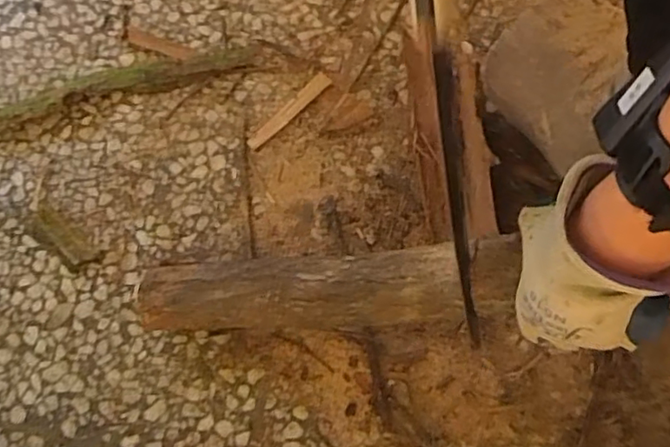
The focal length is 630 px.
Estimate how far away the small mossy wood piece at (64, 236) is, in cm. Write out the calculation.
Endpoints: (38, 208), (97, 260)
Physical size ≈ 7.3 cm
Size in pixels = sqrt((97 - 38)^2 + (260 - 208)^2) = 79 px
Depth = focal length * physical size / size in pixels = 630 * 7.3 / 79 = 58.2 cm
